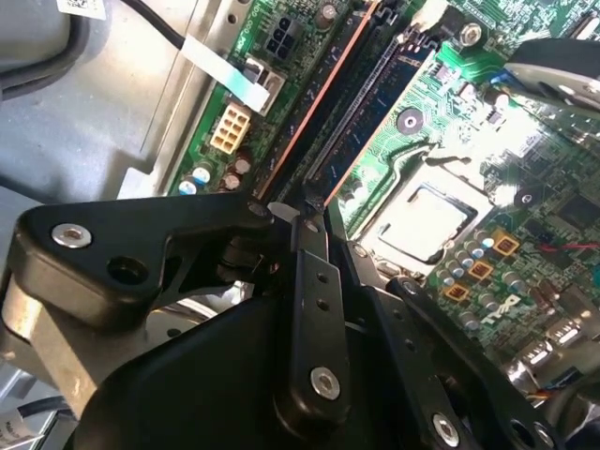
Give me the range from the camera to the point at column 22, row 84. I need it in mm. 162 mm
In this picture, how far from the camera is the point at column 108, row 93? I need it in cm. 17.3 cm
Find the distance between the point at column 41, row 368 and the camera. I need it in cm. 7.4 cm
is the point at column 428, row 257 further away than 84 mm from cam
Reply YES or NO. YES
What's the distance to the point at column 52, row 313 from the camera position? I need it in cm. 6.6 cm
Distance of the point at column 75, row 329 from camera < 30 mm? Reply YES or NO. NO
